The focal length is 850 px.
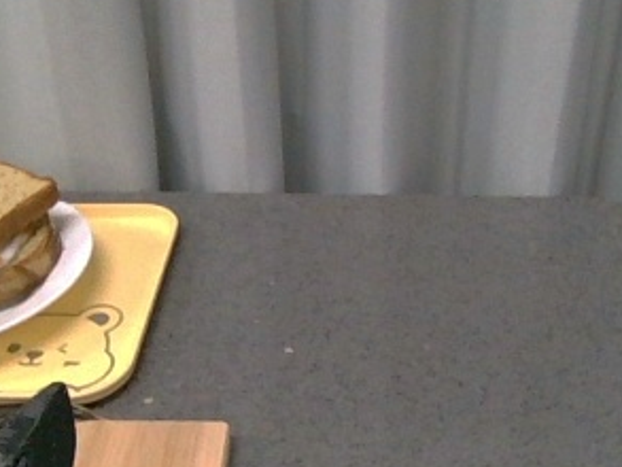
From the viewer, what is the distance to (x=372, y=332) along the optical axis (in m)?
0.571

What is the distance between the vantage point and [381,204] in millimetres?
728

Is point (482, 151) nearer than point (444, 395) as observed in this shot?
No

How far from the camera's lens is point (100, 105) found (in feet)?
2.324

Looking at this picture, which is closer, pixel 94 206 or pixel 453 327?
pixel 453 327

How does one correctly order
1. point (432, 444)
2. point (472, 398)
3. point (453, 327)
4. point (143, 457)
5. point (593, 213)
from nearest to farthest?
point (143, 457), point (432, 444), point (472, 398), point (453, 327), point (593, 213)

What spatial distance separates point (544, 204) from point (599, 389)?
9.39 inches

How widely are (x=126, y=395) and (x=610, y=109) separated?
0.468 meters

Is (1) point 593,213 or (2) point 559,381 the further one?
(1) point 593,213

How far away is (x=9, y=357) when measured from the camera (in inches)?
21.94

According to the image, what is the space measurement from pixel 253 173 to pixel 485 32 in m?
0.229

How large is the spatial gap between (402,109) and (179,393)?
0.314m

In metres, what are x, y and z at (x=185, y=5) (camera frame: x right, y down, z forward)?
(-0.099, -0.182, 0.673)

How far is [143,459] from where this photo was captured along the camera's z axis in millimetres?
445

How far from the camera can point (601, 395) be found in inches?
20.13

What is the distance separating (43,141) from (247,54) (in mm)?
195

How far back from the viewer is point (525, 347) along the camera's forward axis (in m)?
0.553

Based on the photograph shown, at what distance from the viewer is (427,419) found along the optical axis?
19.64 inches

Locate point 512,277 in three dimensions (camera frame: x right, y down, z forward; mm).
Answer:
(150, 32, 627)

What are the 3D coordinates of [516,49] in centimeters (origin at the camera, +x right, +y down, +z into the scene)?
(16.8, -14.9, 68.0)

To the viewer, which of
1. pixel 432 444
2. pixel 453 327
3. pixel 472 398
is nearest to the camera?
pixel 432 444

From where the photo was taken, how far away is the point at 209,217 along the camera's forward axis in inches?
28.15

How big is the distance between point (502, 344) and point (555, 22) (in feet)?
0.883
